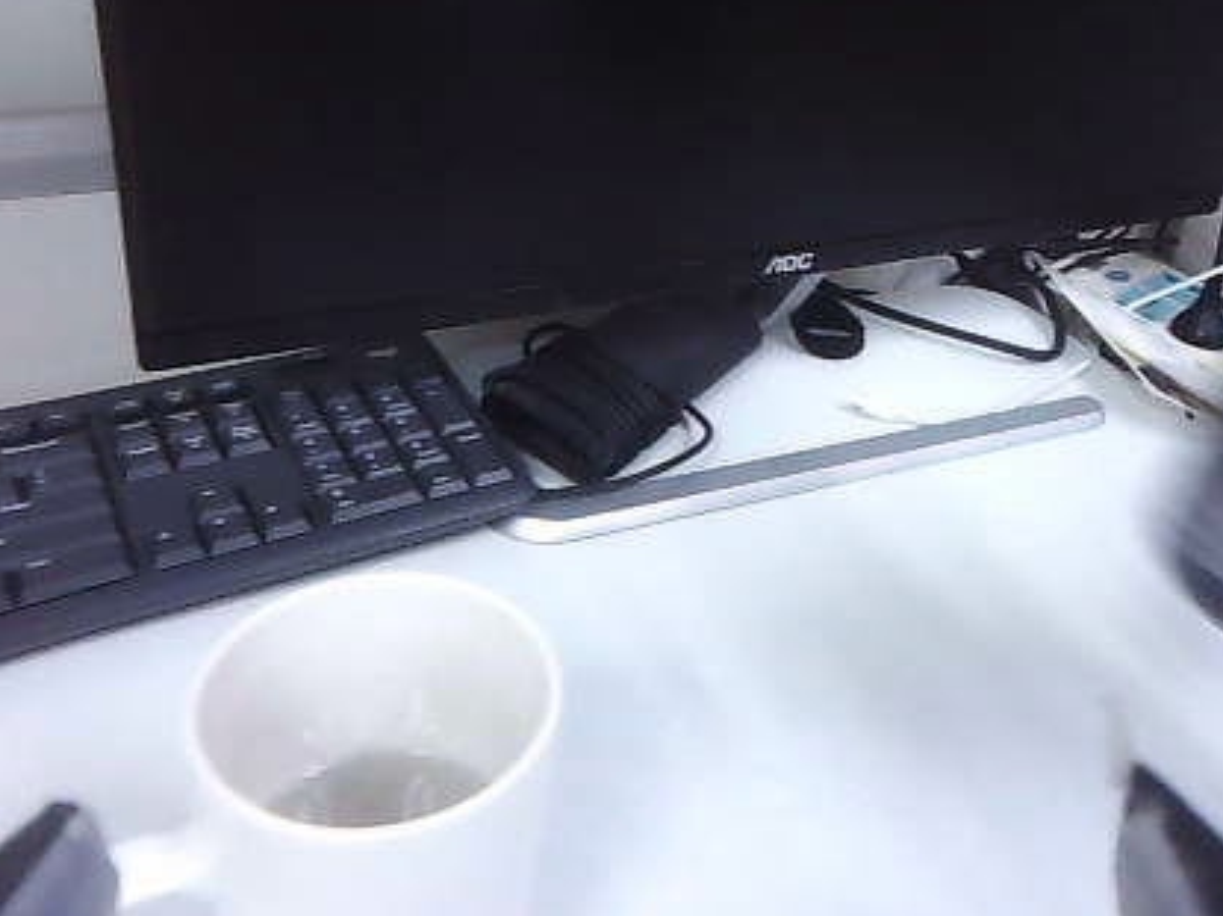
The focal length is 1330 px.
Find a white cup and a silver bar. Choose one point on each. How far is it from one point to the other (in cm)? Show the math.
White cup: at (419, 670), depth ≈ 35.3 cm
Silver bar: at (558, 522), depth ≈ 55.1 cm
Offset across the image ≈ 1.2 cm
Depth offset = 55.1 − 35.3 = 19.8 cm
Straight-line distance = √(offset across the image² + depth offset²) = √(1.2² + 19.8²) = 19.8 cm
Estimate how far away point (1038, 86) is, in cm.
61.7
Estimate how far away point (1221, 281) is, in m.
0.83
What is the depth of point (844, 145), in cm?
58.3
